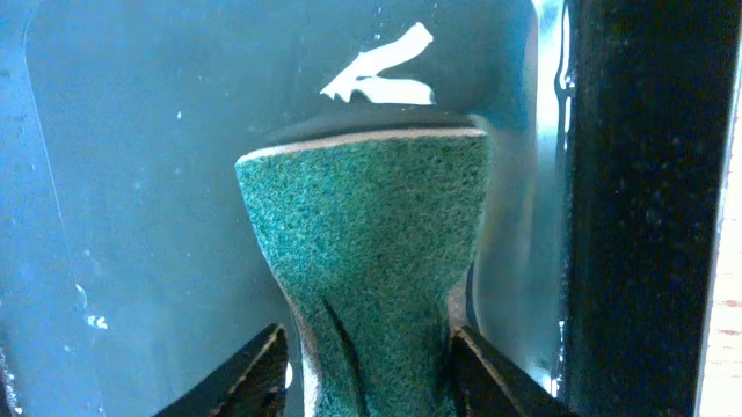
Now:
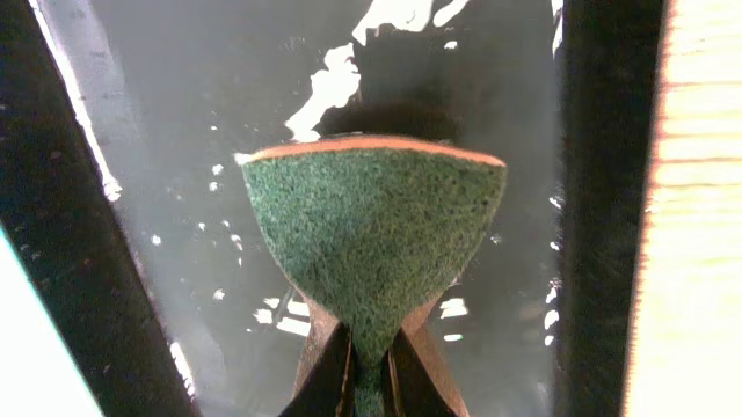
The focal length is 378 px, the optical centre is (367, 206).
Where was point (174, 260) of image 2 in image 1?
[66, 389]
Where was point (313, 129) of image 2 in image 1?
hidden
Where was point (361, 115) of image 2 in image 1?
hidden
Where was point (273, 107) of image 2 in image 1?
[218, 207]
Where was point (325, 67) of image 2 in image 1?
hidden
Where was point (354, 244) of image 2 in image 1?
moved
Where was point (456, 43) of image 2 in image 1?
hidden
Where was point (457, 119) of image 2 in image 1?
hidden
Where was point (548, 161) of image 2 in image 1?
[550, 294]
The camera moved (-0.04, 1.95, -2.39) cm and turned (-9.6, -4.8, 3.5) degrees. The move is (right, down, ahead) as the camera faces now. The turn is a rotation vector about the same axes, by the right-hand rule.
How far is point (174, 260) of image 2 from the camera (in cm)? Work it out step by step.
In image 1: (66, 389)
Lens distortion: small
With the camera's turn undone = (66, 389) rotated by (9.6, 4.8, -3.5) degrees = (140, 323)
Shift in y = 323 − 260 = 63 px
Pixels from centre = 323 − 206 = 117 px
Depth = (focal length × move down − pixels from centre × move ahead) ÷ shift = (378 × 1.95 − 117 × (-2.39)) ÷ 63 = (737.1 − (-279.63)) ÷ 63 = 1016.73 ÷ 63 = 16.1 cm
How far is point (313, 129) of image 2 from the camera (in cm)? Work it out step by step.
In image 1: hidden, so can't triangulate
Depth by eye ≈ 13.4 cm
